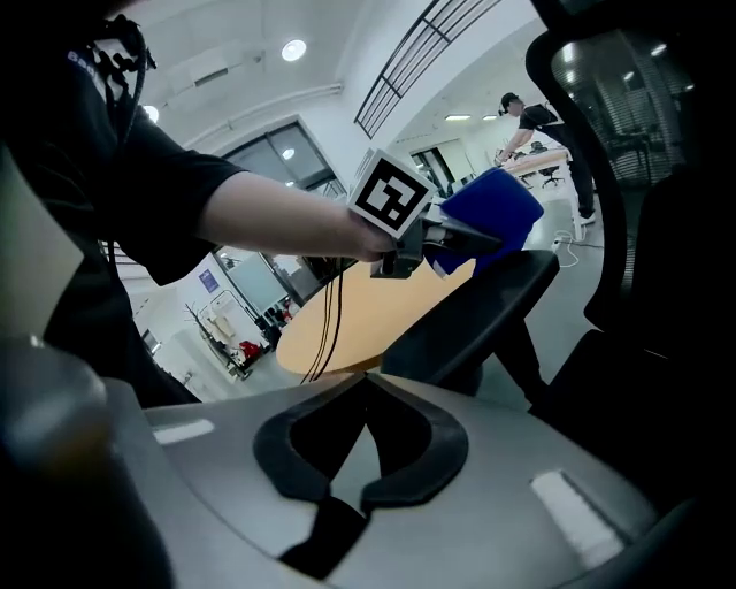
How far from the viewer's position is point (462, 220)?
0.190m

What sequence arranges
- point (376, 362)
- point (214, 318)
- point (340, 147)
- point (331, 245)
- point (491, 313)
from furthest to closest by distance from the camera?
point (340, 147)
point (214, 318)
point (376, 362)
point (331, 245)
point (491, 313)

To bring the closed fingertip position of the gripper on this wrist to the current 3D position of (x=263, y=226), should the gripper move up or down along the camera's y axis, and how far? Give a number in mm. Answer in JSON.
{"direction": "up", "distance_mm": 119}

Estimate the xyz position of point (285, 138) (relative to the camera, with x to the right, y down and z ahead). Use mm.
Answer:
(-2103, -3732, 3350)

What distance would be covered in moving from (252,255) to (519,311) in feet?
14.294

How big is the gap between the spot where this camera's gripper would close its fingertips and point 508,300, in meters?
0.152

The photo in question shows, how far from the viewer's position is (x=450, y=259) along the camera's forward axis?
0.218 meters

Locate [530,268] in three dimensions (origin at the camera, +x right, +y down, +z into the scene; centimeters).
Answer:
(18.1, -2.0, 15.3)

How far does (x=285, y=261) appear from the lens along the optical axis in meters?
3.739

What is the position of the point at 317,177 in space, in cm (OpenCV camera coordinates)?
(-124.8, -265.4, 376.3)

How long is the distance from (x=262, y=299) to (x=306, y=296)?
1.014 m

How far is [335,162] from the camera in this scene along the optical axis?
3551mm

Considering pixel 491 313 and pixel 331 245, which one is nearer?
pixel 491 313

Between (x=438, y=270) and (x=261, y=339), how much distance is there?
4002 millimetres

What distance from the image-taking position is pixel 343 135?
3495 millimetres

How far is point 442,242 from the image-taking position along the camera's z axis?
19.3 centimetres

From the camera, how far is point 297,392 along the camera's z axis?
7.5 centimetres

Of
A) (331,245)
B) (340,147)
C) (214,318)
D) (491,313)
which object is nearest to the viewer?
(491,313)

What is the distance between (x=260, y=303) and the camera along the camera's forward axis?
357.4 cm

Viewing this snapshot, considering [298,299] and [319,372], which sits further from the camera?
[298,299]

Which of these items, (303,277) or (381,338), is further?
(303,277)

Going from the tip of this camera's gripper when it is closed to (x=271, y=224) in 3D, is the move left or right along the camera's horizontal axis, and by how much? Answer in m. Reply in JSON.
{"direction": "left", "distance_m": 0.099}

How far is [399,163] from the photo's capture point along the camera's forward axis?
0.132m

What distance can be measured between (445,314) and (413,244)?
8.6 cm

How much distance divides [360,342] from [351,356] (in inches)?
1.40

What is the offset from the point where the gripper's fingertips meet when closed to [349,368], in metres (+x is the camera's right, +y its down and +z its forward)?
(-0.030, 0.099, 0.194)

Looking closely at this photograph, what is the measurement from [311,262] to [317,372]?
12.519ft
